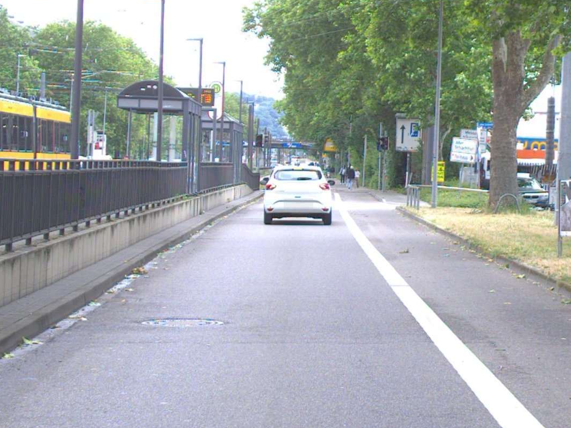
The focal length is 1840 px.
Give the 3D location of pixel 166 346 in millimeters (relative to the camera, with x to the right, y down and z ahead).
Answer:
(-1022, 1124, 15816)

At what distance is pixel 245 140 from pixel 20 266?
180 feet

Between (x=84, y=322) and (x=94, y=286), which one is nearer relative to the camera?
(x=84, y=322)

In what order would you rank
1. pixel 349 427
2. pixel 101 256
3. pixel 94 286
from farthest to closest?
pixel 101 256
pixel 94 286
pixel 349 427

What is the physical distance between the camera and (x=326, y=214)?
46.9 meters

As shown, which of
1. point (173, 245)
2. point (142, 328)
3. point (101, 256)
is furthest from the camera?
point (173, 245)

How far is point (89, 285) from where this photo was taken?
2140 centimetres

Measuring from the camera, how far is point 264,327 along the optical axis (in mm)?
17751

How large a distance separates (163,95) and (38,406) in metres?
35.8

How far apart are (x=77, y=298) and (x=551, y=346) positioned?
5613 millimetres

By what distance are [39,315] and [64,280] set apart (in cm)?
384

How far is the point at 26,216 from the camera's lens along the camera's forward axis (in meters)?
18.8

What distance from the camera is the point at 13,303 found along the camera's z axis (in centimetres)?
1740

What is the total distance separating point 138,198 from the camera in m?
30.7

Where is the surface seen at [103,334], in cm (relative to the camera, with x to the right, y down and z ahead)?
(-167, 110, 1696)

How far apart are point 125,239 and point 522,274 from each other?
19.4ft

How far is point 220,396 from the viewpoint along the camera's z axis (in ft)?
40.3

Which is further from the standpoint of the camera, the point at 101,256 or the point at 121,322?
the point at 101,256

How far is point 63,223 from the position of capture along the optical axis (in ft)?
71.1

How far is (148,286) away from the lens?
23.6m

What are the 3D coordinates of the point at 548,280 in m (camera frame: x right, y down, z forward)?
(3.59, 0.90, 25.05)

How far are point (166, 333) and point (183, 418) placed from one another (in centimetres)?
572

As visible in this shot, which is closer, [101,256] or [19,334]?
[19,334]
